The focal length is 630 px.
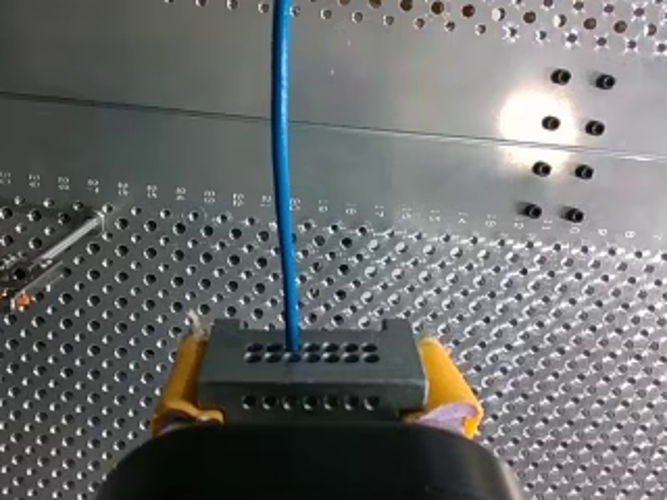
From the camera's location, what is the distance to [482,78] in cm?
42.5

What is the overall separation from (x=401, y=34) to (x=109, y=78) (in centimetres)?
19.3

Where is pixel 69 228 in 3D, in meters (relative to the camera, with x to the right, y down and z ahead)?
(-0.186, -0.016, 0.437)

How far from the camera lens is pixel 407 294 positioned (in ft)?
1.52

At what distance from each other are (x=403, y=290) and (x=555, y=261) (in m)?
0.11

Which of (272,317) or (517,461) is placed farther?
(517,461)

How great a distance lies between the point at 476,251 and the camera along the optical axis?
458 millimetres

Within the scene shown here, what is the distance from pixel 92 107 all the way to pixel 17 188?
79 millimetres

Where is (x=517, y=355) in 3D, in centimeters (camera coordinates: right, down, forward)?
(14.0, 8.0, 48.3)

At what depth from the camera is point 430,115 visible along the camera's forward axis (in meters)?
0.43

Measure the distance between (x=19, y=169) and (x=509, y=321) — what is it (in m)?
0.37

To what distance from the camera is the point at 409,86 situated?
423 millimetres

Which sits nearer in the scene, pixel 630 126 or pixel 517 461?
pixel 630 126

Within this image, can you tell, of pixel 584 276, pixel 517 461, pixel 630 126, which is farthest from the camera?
pixel 517 461

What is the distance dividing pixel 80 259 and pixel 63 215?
34 millimetres

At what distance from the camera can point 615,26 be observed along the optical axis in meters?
0.42

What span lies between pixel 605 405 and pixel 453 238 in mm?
186

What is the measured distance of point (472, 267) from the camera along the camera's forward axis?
18.18 inches

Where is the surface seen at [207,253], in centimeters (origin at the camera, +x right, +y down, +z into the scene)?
(-9.1, 0.2, 44.8)

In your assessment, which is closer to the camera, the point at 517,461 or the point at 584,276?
the point at 584,276

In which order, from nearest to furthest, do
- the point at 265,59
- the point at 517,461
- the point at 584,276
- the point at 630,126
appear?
the point at 265,59 < the point at 630,126 < the point at 584,276 < the point at 517,461

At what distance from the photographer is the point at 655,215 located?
1.503 ft

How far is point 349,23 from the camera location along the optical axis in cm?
41.0
